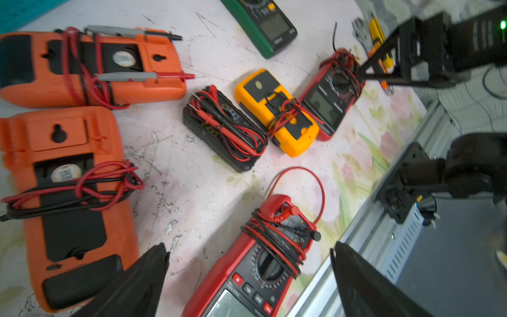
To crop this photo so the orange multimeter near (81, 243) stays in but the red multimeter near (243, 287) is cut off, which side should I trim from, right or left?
Right.
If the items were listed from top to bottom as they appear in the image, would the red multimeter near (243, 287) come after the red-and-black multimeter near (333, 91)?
Yes.
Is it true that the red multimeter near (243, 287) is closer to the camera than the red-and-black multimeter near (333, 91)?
Yes.
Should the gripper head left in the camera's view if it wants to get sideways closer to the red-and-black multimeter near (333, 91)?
No.
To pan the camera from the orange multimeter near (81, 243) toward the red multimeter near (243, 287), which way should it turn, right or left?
Right.
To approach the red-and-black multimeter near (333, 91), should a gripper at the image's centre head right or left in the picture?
Right.
